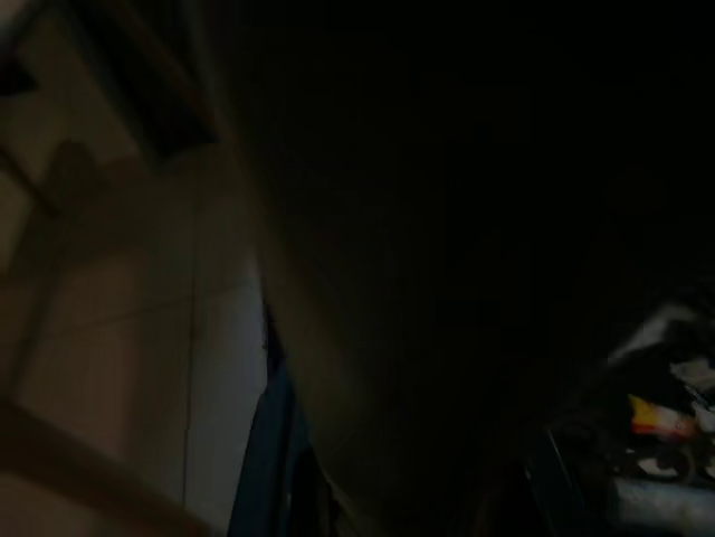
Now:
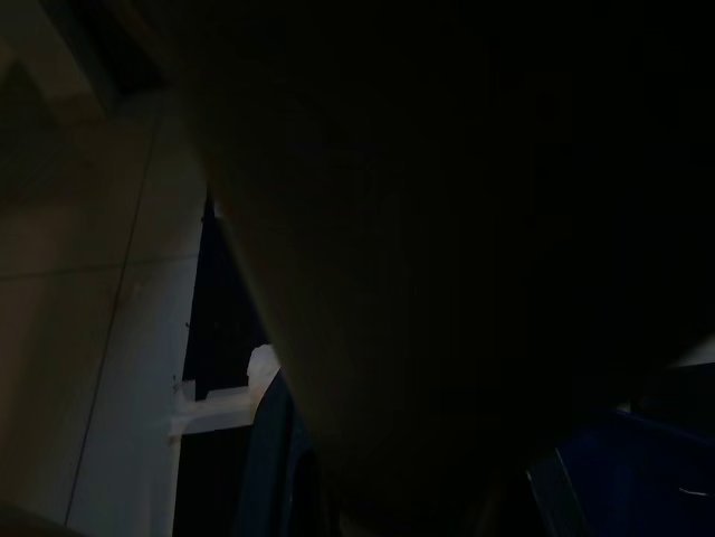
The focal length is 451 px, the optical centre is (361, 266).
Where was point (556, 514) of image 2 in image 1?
on the gripper
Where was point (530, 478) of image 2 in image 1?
on the gripper
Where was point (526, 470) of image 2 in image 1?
on the gripper
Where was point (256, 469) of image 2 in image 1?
on the gripper
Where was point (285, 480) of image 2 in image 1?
on the gripper
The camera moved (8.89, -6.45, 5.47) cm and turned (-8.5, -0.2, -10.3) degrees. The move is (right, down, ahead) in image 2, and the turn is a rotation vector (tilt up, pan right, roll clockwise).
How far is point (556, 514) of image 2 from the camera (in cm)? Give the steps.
In image 1: it moves with the camera, so can't triangulate
Depth by eye ~ 6.3 cm
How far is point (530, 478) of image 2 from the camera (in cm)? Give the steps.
In image 1: it moves with the camera, so can't triangulate
Depth by eye ~ 6.4 cm
